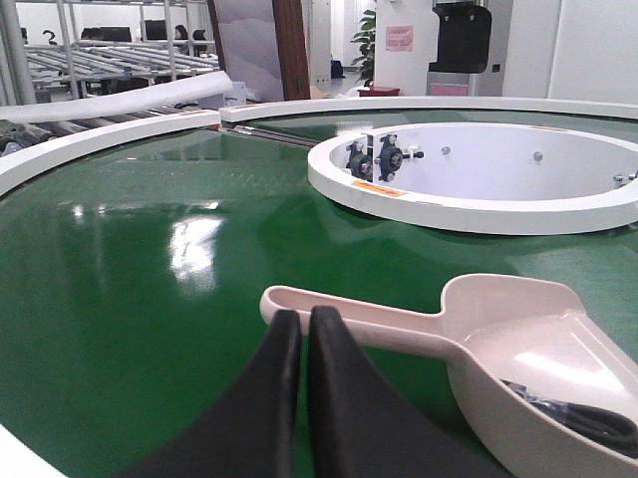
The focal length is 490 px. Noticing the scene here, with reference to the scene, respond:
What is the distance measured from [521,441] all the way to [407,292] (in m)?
0.227

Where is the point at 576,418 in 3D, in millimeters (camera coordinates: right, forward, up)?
(163, 295, -120)

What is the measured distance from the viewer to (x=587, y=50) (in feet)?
10.260

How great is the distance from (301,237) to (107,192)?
0.370 metres

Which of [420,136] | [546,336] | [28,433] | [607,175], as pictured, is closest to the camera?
[28,433]

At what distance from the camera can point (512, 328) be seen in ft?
1.392

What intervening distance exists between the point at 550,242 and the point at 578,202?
7.2 centimetres

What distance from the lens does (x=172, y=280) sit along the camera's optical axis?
1.705 ft

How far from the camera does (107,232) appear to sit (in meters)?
0.643

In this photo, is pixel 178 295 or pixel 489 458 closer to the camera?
pixel 489 458

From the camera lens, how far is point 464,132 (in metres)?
1.132

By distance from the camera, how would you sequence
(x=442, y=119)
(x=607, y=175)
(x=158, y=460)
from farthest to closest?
1. (x=442, y=119)
2. (x=607, y=175)
3. (x=158, y=460)

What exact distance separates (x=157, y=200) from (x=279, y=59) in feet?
4.344

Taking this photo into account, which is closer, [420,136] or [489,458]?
[489,458]

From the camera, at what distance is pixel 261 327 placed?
0.433m

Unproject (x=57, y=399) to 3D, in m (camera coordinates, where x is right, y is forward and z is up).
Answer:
(-0.176, 0.355, -0.130)

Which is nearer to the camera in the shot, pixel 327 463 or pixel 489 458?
pixel 327 463

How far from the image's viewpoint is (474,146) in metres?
1.130

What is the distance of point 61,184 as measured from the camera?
2.791 ft

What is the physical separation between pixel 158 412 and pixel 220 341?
8.7 cm

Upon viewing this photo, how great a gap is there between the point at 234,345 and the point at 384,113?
52.10 inches

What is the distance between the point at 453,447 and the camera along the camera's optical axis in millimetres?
76

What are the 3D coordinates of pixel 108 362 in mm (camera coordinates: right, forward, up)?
(-155, 393, -115)
